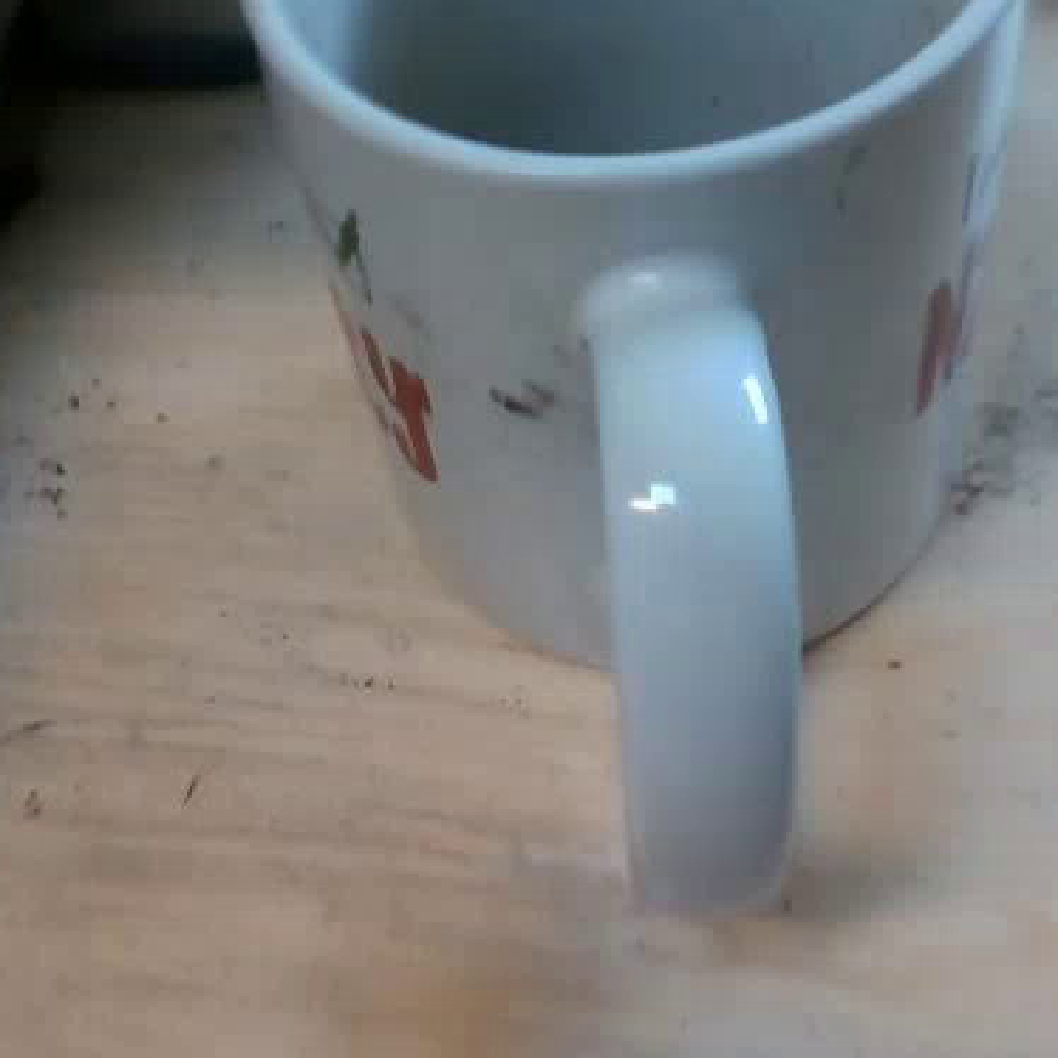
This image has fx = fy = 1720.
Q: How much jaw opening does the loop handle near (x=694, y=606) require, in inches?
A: 0.7 in.
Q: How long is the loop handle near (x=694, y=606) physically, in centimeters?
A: 6.6 cm.
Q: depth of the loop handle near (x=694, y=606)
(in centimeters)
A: 15.6 cm.
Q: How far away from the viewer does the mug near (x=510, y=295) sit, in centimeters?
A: 17.6 cm.
